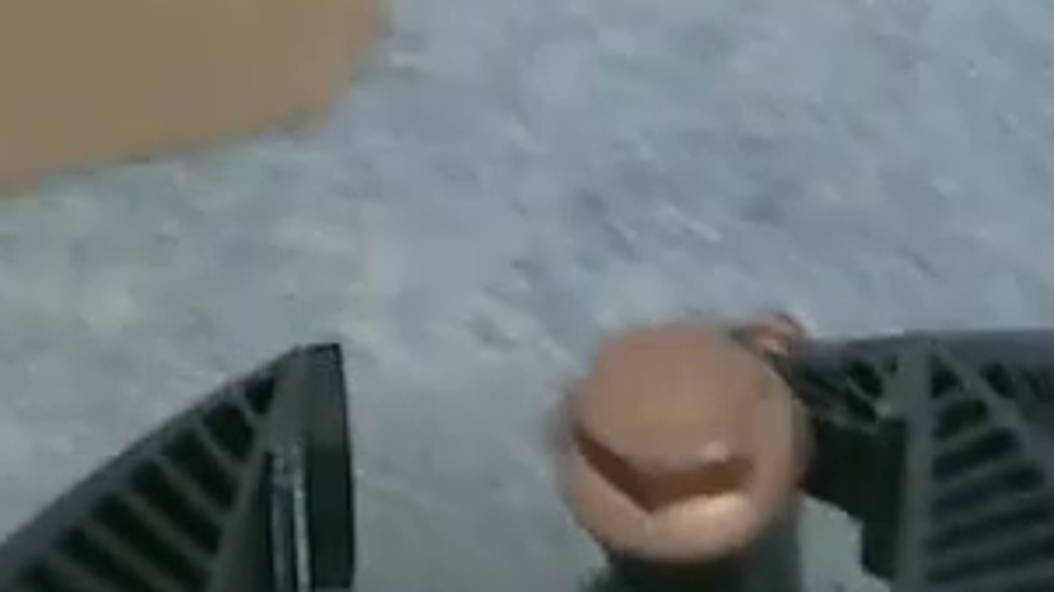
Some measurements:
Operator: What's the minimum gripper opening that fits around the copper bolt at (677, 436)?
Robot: I'd estimate 0.021 m.
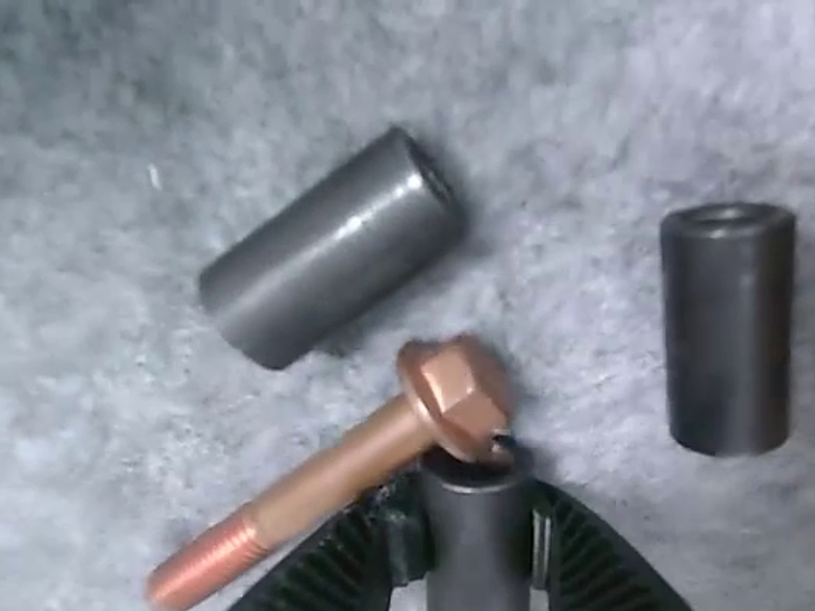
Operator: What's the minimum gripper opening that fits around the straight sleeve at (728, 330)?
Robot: I'd estimate 0.017 m.
